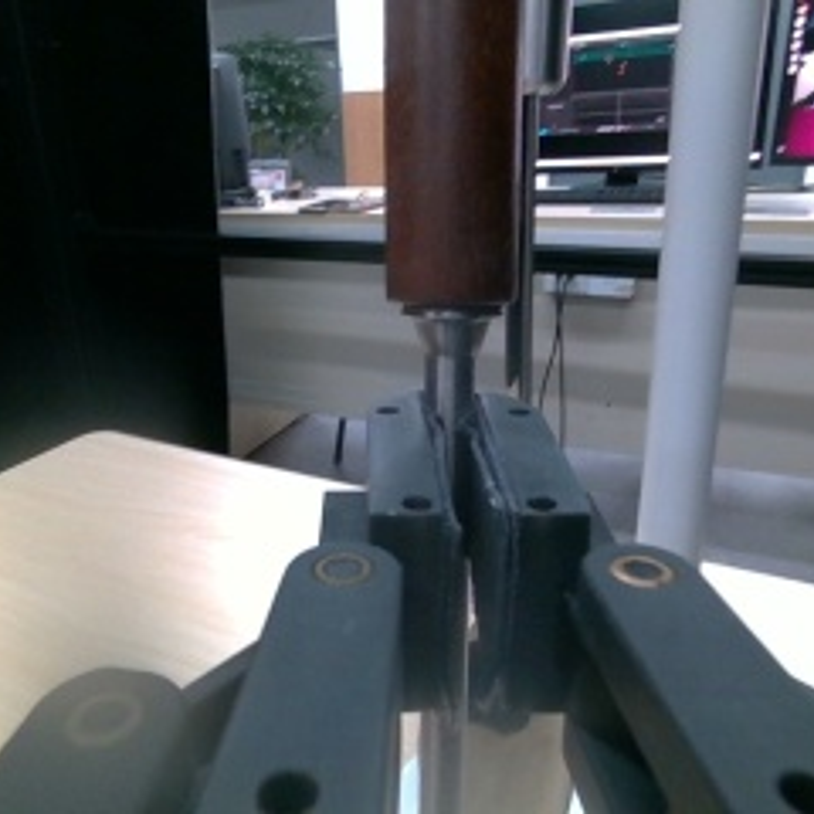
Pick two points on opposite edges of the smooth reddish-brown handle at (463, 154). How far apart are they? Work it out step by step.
Actual span ≈ 1.6 cm
Endpoints: (388, 154), (517, 154)
Span in the image = 517 - 388 = 129 px
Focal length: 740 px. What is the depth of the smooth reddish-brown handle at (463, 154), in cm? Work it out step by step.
Distance = focal length × actual span / span in the image = 740 × 1.6 / 129 = 9.2 cm
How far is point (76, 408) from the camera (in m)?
1.573
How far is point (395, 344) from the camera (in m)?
1.678
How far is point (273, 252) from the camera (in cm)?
131.5
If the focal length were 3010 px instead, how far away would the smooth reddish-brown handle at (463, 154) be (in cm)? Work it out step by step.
Distance = focal length × actual span / span in the image = 3010 × 1.6 / 129 = 37.3 cm
